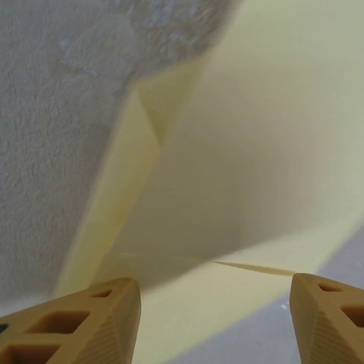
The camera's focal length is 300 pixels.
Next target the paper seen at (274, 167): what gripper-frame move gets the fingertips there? right: 2.4 centimeters, up: 2.6 centimeters, forward: 3.7 centimeters
